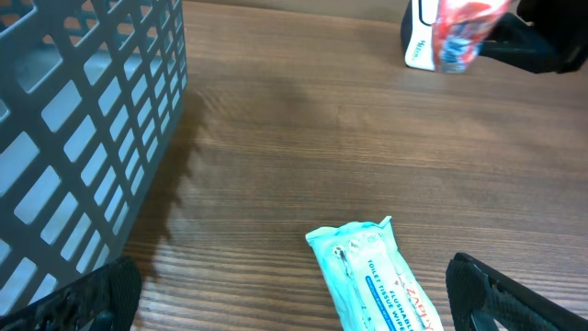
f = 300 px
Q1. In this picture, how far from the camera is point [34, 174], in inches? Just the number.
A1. 5.1

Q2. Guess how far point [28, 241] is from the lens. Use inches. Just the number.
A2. 5.2

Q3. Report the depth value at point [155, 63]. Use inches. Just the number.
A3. 9.6

